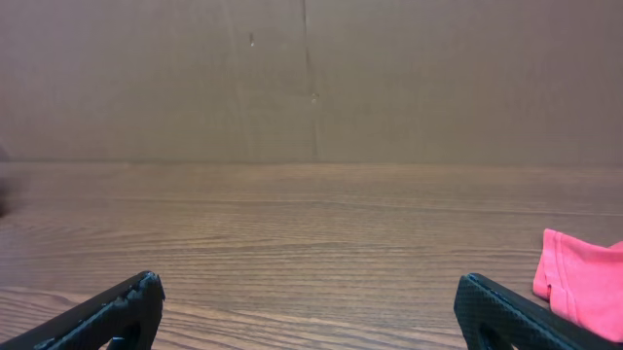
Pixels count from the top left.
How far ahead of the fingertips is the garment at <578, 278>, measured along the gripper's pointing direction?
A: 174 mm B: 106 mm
A: 174 mm

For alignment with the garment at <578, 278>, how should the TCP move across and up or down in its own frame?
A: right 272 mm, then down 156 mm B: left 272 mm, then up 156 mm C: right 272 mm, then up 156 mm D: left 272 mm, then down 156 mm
A: right 272 mm, then down 156 mm

